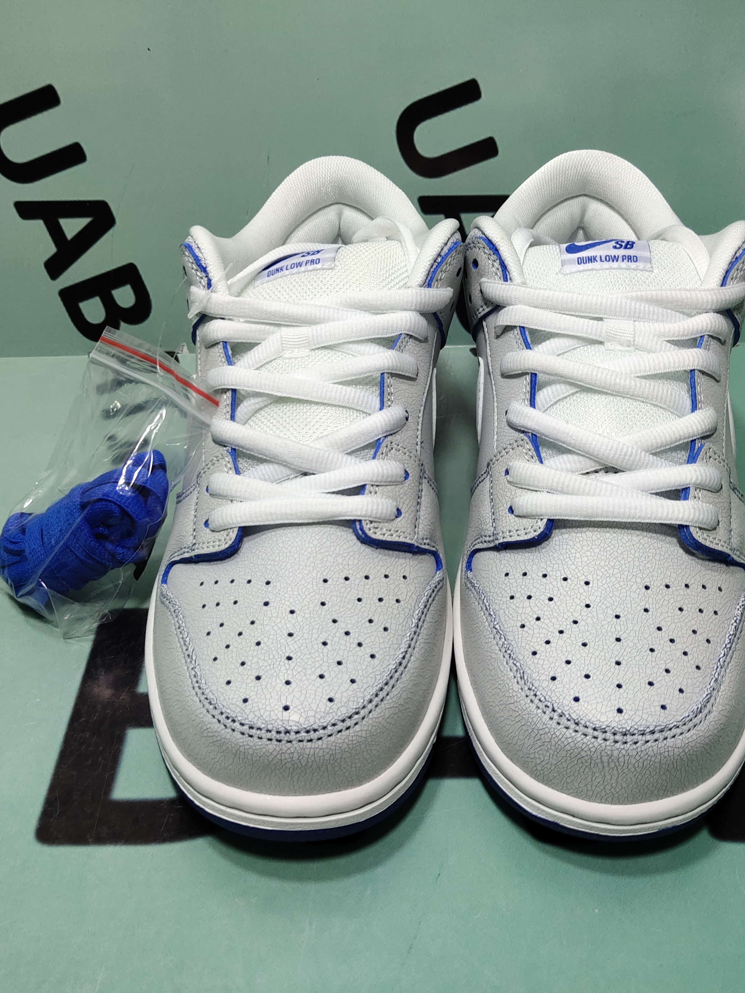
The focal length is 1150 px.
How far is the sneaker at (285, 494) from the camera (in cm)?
42.4
